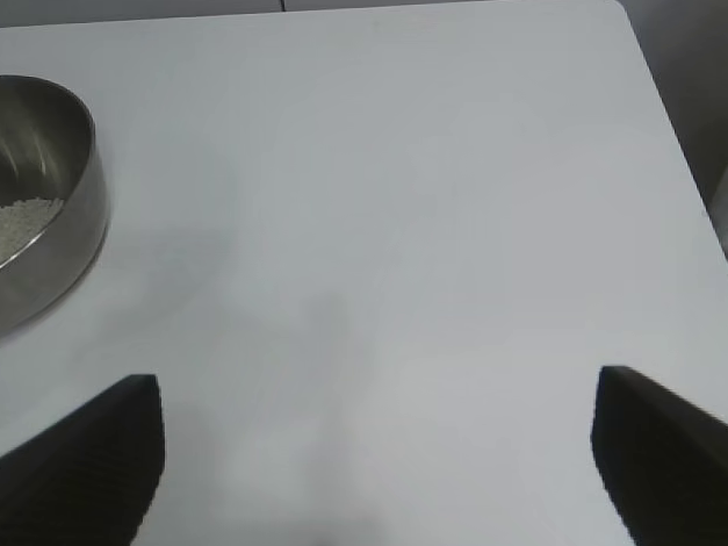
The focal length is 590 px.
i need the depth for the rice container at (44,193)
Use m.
0.45 m
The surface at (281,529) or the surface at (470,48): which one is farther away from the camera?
the surface at (470,48)
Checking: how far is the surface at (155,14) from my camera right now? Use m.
0.67 m
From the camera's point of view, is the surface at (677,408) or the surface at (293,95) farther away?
the surface at (293,95)
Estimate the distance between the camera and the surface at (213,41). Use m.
0.58 m
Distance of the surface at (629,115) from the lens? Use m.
0.50 m
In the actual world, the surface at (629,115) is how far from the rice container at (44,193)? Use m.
0.47 m
